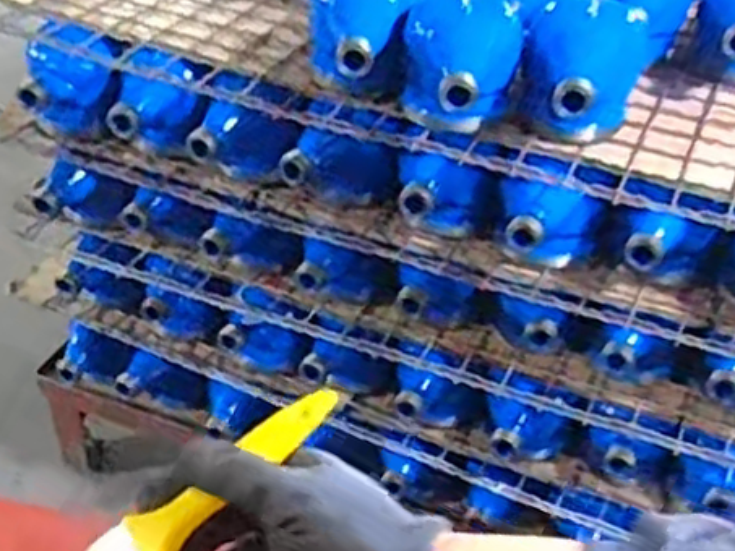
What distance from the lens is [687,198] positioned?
2.473ft

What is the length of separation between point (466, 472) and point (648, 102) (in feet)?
1.189

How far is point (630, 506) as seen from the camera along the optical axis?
88.6 centimetres

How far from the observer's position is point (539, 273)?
823 mm

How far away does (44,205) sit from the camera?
943mm

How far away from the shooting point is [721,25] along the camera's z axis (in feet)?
3.068

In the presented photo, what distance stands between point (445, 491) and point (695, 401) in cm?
25.3

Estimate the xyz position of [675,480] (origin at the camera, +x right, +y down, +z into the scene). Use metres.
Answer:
(0.273, 0.183, 0.867)

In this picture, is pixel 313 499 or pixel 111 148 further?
pixel 111 148

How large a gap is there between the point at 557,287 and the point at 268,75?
0.300 metres

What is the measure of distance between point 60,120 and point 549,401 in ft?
1.663

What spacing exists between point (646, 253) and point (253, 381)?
1.381 feet

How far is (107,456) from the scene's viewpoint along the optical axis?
4.041ft

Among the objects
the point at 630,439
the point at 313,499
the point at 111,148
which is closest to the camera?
the point at 313,499

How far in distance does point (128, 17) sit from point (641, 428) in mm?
580

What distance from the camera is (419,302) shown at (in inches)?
33.83

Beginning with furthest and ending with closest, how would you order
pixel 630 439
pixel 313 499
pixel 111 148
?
pixel 111 148 > pixel 630 439 > pixel 313 499

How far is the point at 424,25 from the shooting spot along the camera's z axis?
0.772m

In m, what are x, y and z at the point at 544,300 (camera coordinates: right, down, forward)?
(0.139, 0.022, 0.791)

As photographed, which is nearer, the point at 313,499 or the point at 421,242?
the point at 313,499

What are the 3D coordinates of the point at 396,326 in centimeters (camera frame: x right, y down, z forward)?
(2.6, 4.9, 91.9)

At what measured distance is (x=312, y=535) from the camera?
16.66 inches
